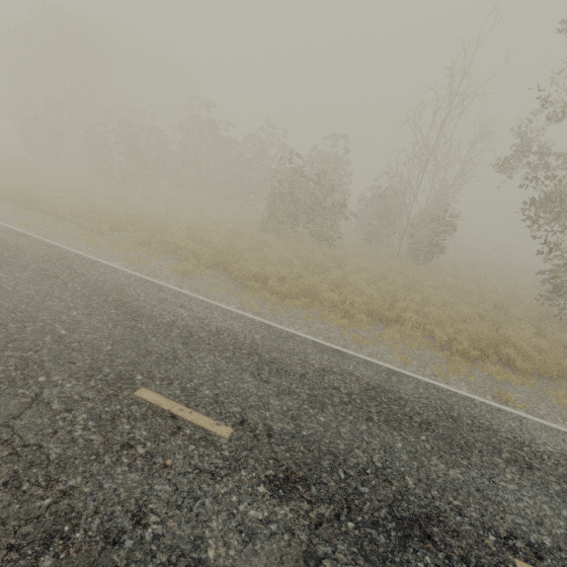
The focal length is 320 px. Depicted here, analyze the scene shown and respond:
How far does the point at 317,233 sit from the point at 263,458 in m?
15.0

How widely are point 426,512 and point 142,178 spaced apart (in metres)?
25.3

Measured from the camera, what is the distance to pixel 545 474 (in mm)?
4714

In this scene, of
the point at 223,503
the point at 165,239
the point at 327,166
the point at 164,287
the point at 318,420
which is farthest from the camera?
the point at 327,166

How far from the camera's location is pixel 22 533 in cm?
281

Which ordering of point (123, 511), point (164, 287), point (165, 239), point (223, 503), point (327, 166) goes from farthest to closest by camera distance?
point (327, 166)
point (165, 239)
point (164, 287)
point (223, 503)
point (123, 511)

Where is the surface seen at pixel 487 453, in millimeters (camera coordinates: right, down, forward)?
(3221, 2685, 4876)

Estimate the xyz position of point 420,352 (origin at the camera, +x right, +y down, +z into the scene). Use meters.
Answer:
(3.70, 1.85, 8.40)

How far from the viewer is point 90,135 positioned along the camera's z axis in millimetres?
22451

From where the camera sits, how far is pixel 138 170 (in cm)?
2497

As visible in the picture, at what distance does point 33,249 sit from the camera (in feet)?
28.8

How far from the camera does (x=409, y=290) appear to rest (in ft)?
42.0

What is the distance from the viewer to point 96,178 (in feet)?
78.5

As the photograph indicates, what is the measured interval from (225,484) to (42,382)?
2880mm

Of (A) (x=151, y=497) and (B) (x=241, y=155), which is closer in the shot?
(A) (x=151, y=497)

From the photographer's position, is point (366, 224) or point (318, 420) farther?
point (366, 224)

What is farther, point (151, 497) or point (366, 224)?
point (366, 224)

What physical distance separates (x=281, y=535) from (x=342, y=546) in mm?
630

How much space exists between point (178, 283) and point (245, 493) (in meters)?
6.75

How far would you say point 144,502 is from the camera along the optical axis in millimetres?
3219

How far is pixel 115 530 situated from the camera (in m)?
2.95
